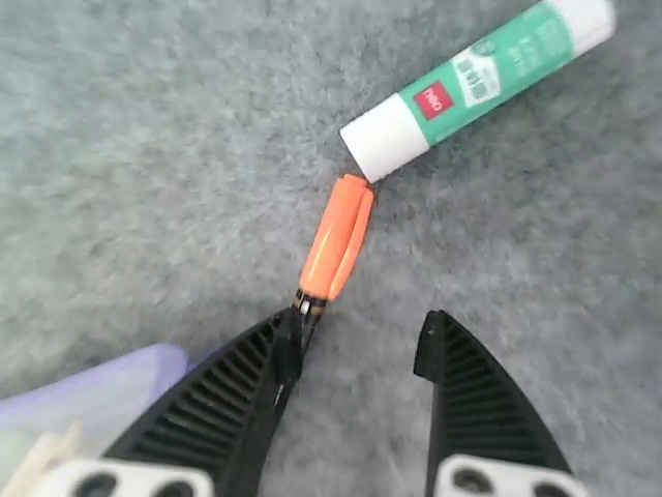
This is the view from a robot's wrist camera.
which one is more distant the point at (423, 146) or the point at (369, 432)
the point at (369, 432)
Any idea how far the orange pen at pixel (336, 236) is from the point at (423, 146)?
0.040 m
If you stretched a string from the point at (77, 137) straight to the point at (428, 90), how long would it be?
0.128 m
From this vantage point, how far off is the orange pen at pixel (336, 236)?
0.155 m
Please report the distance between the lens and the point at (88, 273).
0.178 m
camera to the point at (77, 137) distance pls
0.173 m
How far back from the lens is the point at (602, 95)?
0.149 m
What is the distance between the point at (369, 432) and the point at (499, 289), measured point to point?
0.069 m
